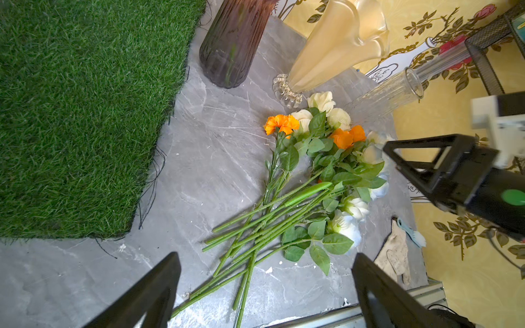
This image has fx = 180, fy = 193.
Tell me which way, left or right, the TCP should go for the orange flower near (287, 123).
right
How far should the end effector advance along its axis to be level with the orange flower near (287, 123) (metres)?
roughly 0.314 m
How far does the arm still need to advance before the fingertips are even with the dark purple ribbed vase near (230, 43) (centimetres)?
roughly 29.3 cm
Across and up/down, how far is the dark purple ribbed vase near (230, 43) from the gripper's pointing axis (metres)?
left 0.055 m, up 0.111 m
